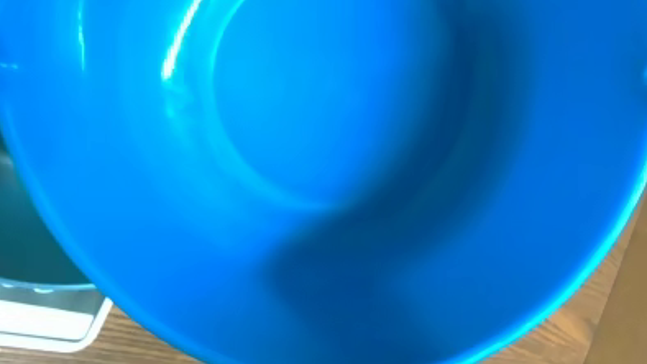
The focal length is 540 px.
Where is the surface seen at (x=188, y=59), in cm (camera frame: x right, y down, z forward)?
(-2.7, -2.5, 11.4)

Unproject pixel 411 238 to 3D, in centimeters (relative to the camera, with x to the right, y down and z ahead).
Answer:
(1.8, 1.2, 10.9)

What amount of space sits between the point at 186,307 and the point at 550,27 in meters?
0.076

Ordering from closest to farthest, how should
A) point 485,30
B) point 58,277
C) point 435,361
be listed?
1. point 435,361
2. point 485,30
3. point 58,277

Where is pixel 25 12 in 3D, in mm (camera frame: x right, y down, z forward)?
(-42, -24, 81)

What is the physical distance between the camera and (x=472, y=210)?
105 millimetres

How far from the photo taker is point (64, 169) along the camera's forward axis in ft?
0.261

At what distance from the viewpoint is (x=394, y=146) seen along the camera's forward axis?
11.7 cm

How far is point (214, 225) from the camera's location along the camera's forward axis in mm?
104

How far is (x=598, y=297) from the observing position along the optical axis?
0.752m

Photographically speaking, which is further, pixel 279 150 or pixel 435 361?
pixel 279 150

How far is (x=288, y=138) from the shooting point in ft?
0.387

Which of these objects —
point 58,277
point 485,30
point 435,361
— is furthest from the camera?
point 58,277

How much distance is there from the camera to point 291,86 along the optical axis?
118 millimetres

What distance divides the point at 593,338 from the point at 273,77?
82.7 centimetres

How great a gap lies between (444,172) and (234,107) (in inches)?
1.85

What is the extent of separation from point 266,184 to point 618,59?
71mm

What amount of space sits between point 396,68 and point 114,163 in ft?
0.197

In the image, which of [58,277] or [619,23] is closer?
[619,23]

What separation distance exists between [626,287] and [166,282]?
2.808ft

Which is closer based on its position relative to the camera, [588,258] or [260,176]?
[588,258]

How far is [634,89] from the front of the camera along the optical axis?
7.8cm

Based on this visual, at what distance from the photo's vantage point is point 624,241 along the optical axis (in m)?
0.777
